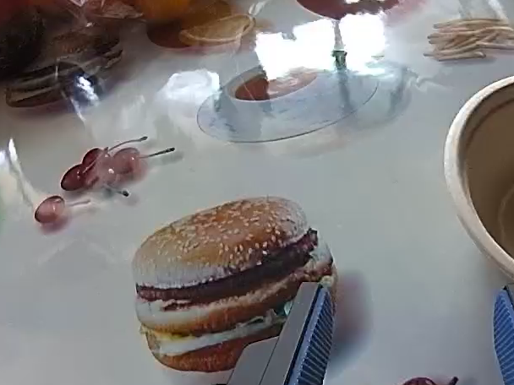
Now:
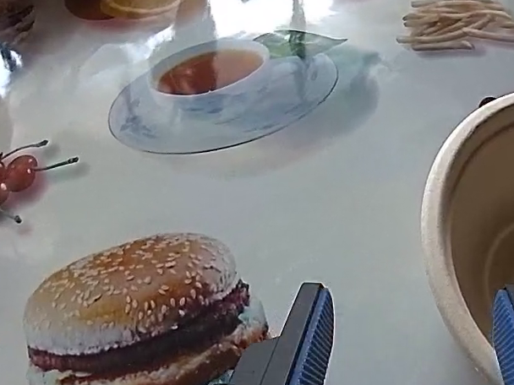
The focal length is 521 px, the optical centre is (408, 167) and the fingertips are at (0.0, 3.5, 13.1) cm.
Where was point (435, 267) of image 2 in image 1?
[461, 207]
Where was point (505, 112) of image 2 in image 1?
[504, 91]
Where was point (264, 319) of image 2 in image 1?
[329, 255]
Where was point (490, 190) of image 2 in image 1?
[498, 154]
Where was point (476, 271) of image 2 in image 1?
[492, 215]
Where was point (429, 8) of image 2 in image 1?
[448, 28]
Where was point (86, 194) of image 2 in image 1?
[182, 174]
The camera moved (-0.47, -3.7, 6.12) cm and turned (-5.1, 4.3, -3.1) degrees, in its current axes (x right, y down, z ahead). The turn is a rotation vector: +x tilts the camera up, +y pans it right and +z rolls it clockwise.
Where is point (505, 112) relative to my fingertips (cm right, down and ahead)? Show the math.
Same point in image 1: (504, 91)
Lens distortion: small
Without the rotation = (504, 91) rotated by (5.1, -4.3, 3.1) degrees = (471, 48)
Shift in y = 48 - 112 = -64 px
Pixels from centre = 48 - 167 = -119 px
Depth = (focal length · move down - pixels from centre · move ahead) / shift = (521 · (-3.7) - (-119) · 6.12) / (-64) = (-1927.7 - (-728.28)) / (-64) = -1199.42 / (-64) = 18.7 cm
Right of the camera = (x - centre x) · depth / focal length = (505 - 408) · 18.7 / 521 = 3.5 cm
Down from the camera = (y - centre y) · depth / focal length = (112 - 167) · 18.7 / 521 = -2.0 cm
From the fingertips = (right, down, depth) - fingertips = (3.5, -2.0, 18.7) - (0.0, 3.5, 13.1) = (3.5, -5.5, 5.6) cm
Would closing now pinch that exact spot? no
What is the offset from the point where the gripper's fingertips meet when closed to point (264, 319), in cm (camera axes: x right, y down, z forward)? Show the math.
Same point in image 1: (329, 255)
Lens distortion: large, but it has little effect on this depth
Without the rotation = (329, 255) rotated by (5.1, -4.3, 3.1) degrees = (286, 203)
Shift in y = 203 - 319 = -116 px
Pixels from centre = 203 - 167 = 36 px
Depth = (focal length · move down - pixels from centre · move ahead) / shift = (521 · (-3.7) - 36 · 6.12) / (-116) = (-1927.7 - 220.32) / (-116) = -2148.02 / (-116) = 18.5 cm
Right of the camera ≈ -5.4 cm
Down from the camera ≈ 5.7 cm
From the fingertips = (right, down, depth) - fingertips = (-5.4, 5.7, 18.5) - (0.0, 3.5, 13.1) = (-5.4, 2.2, 5.4) cm
Would closing now pinch that exact spot? no
